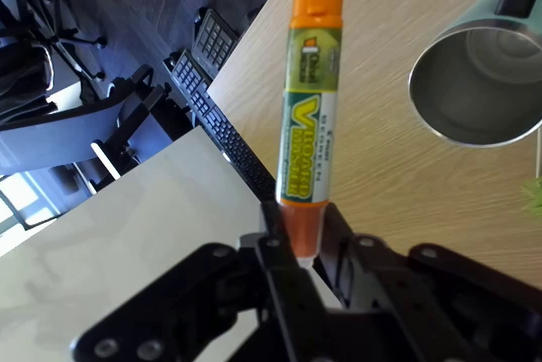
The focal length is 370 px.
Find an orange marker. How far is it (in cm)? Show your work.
Location: (309, 120)
Edges: (281, 129), (333, 133)
Span in the image = sqrt((333 - 281)^2 + (133 - 129)^2) = 52 px
True span ≈ 2.0 cm
Depth = focal length * true span / span in the image = 370 * 2.0 / 52 = 14.2 cm
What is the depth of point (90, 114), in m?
1.38
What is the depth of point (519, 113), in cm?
28.5
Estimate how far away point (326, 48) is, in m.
0.14
